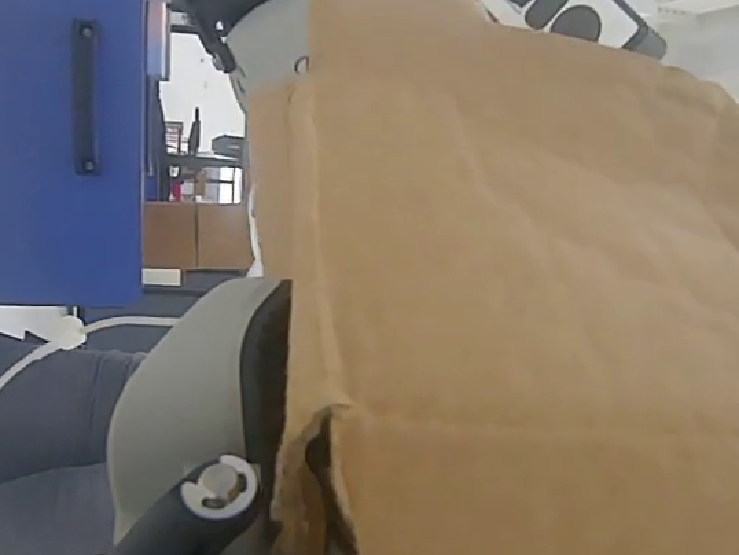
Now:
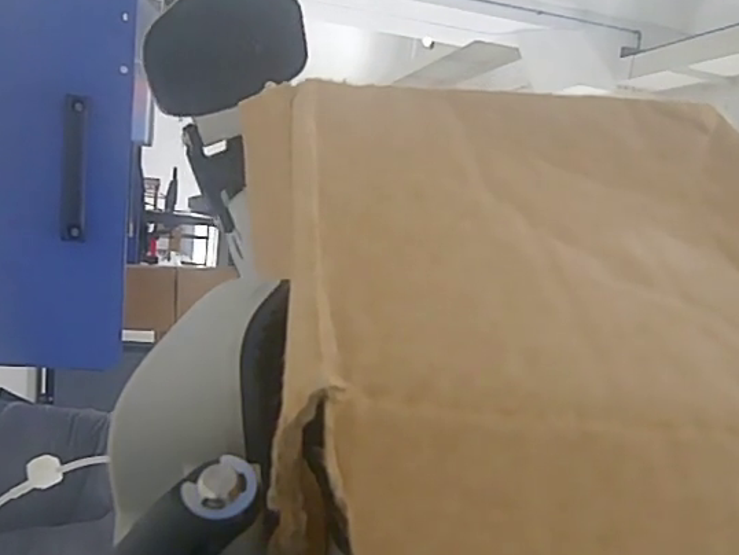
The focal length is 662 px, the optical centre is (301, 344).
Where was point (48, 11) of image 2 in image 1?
out of view
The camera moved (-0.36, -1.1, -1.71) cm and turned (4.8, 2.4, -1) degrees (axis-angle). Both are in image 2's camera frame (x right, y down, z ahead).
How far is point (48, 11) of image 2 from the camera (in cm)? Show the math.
In image 1: out of view, so can't triangulate
Estimated depth ≈ 60.6 cm
